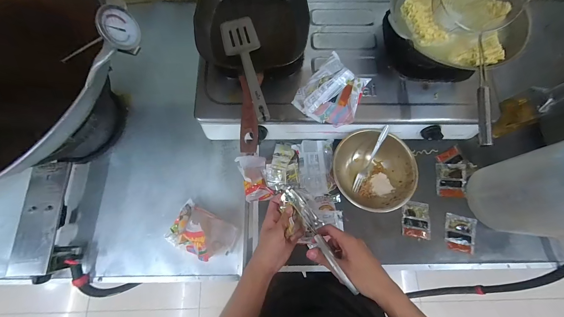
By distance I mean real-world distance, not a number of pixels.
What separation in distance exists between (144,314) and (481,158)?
6.043 feet

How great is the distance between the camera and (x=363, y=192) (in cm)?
59.7

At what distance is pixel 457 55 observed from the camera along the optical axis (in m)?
0.485

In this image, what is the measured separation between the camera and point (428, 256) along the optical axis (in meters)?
0.561

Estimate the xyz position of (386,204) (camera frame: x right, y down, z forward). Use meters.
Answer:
(0.240, 0.105, 0.547)

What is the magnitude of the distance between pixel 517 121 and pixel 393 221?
39.0cm

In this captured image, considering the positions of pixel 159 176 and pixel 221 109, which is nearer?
pixel 221 109

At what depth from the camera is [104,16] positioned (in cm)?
28.9

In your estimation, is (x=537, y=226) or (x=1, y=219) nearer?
(x=537, y=226)

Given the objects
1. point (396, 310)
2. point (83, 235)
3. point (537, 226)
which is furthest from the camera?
point (83, 235)

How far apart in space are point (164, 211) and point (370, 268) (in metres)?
0.499

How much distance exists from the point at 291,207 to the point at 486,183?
1.520 feet

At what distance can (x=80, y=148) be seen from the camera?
0.542 metres

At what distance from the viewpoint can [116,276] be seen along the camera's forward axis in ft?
1.834

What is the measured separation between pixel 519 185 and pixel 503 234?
0.588ft

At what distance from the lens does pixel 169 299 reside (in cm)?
153.1

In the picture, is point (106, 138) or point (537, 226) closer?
point (537, 226)

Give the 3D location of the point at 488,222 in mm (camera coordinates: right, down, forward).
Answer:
(489, 152, 563)

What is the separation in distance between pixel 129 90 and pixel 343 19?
588 millimetres

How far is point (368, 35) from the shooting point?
58.7cm

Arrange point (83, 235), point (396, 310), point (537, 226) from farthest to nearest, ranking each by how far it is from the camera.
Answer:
point (83, 235) > point (537, 226) > point (396, 310)

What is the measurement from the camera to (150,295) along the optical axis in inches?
58.15

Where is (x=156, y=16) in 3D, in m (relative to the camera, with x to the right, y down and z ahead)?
(-0.316, -0.358, 0.601)
